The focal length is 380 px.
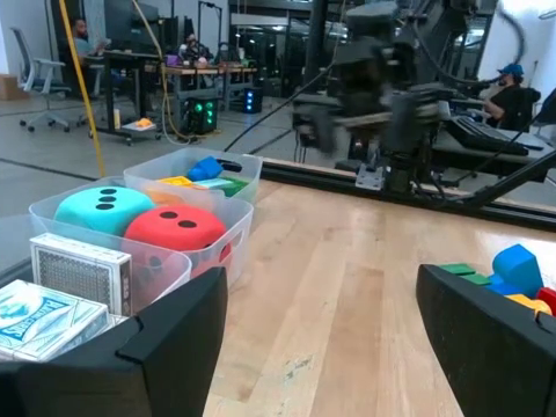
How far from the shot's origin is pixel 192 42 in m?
3.682

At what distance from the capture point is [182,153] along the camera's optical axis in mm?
617

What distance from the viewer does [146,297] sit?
1.146ft

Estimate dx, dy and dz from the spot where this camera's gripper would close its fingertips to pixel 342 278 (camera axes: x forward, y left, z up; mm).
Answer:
(363, -69, -68)

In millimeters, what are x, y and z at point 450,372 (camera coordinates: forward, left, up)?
(89, -42, -40)

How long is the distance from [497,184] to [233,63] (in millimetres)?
3817

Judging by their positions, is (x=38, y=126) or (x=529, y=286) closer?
(x=529, y=286)

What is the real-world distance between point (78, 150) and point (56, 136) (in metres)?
0.559

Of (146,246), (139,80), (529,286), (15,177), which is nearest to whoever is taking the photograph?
(146,246)

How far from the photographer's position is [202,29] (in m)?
3.922

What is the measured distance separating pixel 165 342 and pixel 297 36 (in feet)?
14.542

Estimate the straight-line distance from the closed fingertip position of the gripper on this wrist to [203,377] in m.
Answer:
0.042

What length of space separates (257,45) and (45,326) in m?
4.292

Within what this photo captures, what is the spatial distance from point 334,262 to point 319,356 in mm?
180

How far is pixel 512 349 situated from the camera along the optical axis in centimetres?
6.7

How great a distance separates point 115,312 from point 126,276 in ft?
0.110

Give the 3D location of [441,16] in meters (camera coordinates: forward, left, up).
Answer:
(0.616, -0.273, 0.318)

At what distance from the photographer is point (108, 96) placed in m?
3.465

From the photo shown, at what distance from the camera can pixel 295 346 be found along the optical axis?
352 mm

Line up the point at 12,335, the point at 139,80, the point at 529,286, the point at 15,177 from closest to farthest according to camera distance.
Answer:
the point at 12,335
the point at 529,286
the point at 15,177
the point at 139,80

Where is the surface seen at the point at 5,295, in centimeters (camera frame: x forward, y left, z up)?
(30.8, 22.4, -7.2)

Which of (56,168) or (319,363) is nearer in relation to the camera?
(319,363)

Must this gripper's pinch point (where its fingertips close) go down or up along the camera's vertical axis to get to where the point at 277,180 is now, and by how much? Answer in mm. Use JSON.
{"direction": "up", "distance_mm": 81}

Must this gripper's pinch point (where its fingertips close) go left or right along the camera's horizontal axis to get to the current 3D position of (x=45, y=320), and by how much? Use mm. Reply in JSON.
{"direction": "left", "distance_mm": 191}

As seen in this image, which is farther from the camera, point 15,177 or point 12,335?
point 15,177

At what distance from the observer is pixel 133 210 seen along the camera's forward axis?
1.301 ft

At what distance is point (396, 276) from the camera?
491 millimetres
